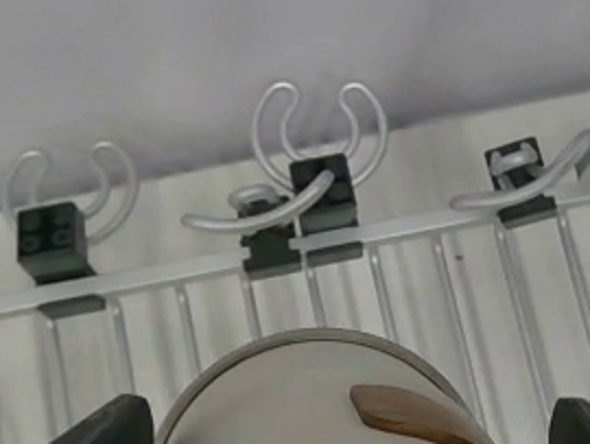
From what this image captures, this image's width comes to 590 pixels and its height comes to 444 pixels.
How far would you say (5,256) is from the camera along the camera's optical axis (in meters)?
0.37

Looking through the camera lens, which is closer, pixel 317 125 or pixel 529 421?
pixel 529 421

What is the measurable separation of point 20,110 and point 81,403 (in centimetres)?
11.7

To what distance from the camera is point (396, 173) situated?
1.199 feet

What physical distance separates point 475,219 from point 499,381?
0.08 meters

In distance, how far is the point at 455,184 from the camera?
0.36 metres

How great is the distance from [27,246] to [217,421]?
16.6 cm

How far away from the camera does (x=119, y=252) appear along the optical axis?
362 millimetres

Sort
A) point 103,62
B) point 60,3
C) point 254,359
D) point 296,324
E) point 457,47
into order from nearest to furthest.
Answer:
point 254,359, point 60,3, point 103,62, point 457,47, point 296,324

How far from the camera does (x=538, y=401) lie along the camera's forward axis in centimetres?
33.3

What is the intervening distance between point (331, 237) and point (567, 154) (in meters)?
0.08

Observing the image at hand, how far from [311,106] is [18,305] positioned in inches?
5.33

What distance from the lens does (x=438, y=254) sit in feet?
1.15

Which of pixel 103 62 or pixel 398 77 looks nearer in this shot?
pixel 103 62

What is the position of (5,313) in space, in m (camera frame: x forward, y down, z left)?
(0.290, 0.031, 0.095)

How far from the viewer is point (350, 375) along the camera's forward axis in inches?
5.45

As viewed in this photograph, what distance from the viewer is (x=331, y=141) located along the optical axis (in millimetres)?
373

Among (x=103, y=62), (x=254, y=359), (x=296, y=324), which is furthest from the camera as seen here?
(x=296, y=324)

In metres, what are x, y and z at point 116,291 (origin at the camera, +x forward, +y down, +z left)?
(0.291, 0.024, 0.059)

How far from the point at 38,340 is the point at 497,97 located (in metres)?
0.22

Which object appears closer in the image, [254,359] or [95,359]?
[254,359]

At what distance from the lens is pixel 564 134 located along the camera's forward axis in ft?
1.20

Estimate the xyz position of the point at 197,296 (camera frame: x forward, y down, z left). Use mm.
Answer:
(355, 31, 39)
